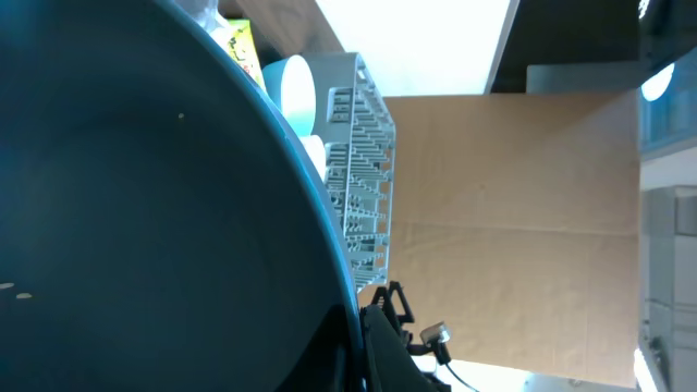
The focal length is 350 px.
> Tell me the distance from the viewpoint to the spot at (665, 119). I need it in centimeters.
~253.9 cm
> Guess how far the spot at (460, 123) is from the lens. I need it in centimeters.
~111.5 cm
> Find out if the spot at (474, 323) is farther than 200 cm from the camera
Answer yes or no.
no
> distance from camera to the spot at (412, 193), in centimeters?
~114.6 cm
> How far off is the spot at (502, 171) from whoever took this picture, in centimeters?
~108.6 cm
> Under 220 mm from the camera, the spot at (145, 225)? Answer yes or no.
yes
